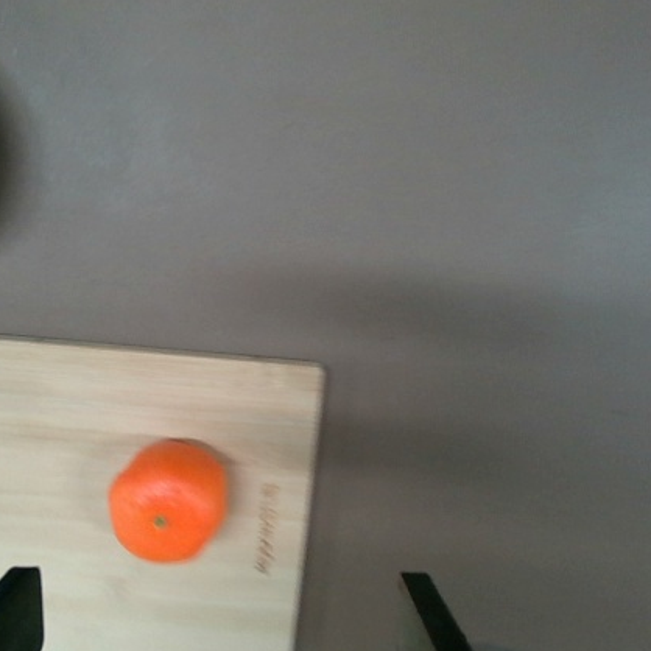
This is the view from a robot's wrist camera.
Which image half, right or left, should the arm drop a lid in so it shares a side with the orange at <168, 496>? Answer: left
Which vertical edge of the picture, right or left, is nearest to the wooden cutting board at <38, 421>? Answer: left
